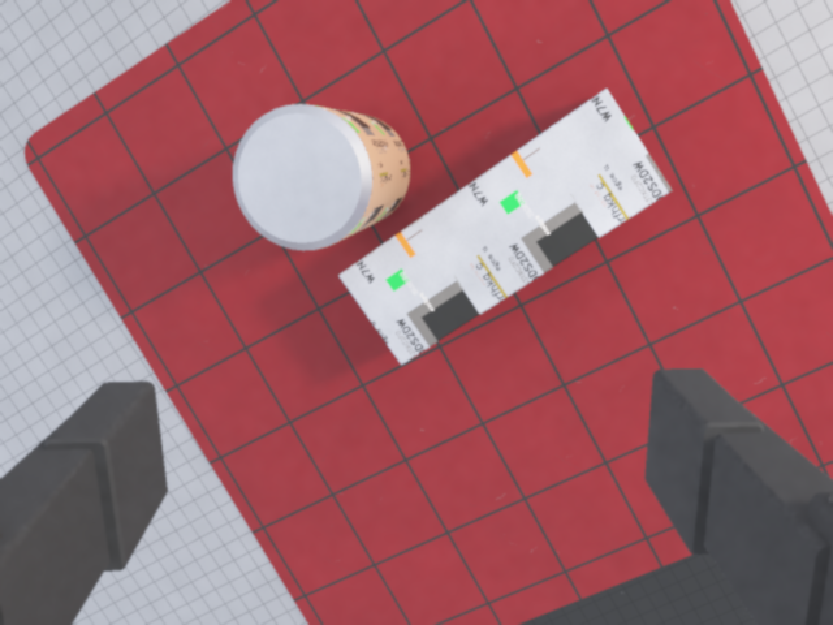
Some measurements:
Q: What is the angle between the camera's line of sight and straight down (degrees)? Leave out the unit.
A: 15
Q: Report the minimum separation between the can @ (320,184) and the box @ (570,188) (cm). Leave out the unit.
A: 1.3
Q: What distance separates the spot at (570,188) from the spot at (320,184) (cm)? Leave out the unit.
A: 12.9
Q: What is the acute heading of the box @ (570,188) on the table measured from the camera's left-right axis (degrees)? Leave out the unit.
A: 35
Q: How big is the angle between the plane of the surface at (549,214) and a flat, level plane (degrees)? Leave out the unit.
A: 0
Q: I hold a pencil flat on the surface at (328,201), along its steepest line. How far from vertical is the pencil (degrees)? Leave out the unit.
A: 90
